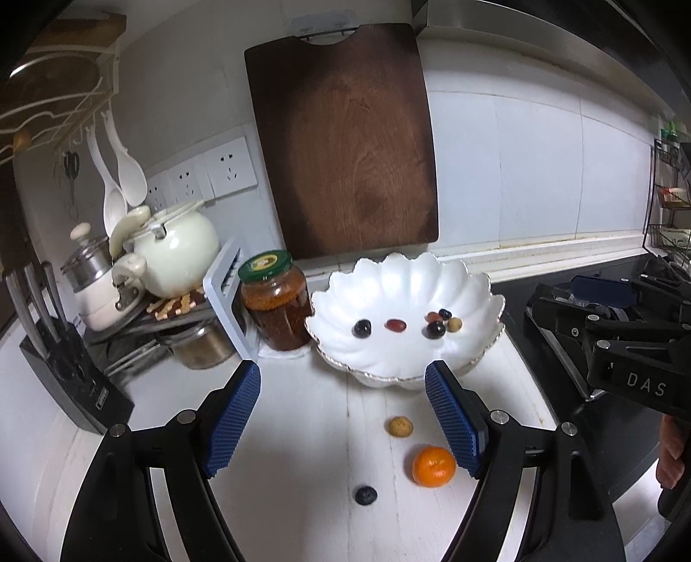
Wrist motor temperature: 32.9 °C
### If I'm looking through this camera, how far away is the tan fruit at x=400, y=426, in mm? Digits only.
260

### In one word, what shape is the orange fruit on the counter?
Round

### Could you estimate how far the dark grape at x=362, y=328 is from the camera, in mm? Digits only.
396

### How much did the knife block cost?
The photo can't show what the knife block cost, so I can't tell.

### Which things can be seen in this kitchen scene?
There is a knife block, light-coloured pots, a metal pan, hanging white utensils, wall sockets, a jar, a dark board, a white bowl, several small fruit-like items, an orange fruit and black gripper parts.

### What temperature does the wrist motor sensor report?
32.9 °C

